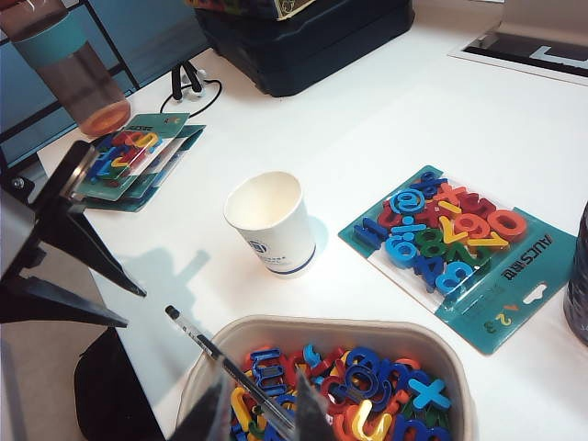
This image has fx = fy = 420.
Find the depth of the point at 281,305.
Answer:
around 38.5 centimeters
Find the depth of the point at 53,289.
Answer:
around 29.3 centimeters
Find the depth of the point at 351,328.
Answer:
around 29.6 centimeters
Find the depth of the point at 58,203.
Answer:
around 27.2 centimeters
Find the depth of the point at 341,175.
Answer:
around 48.4 centimeters
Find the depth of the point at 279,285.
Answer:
around 40.2 centimeters
